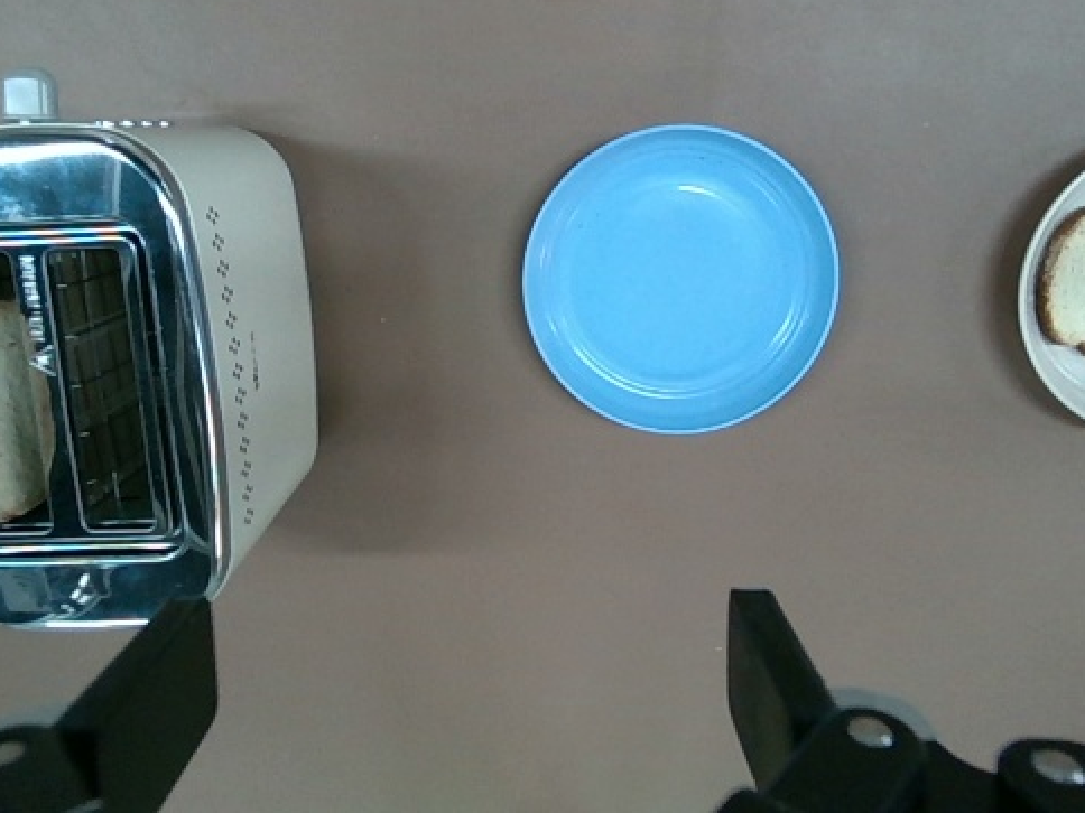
Input: Tell me the width of the blue plate in the real world. Use inches.
Output: about 7.8 inches
Input: What depth would a depth sensor at the camera report for the toaster (inches)?
Output: about 15.4 inches
Input: Distance of the blue plate at (682,254) relative to the toaster at (144,247) (inches)?
Output: about 12.6 inches
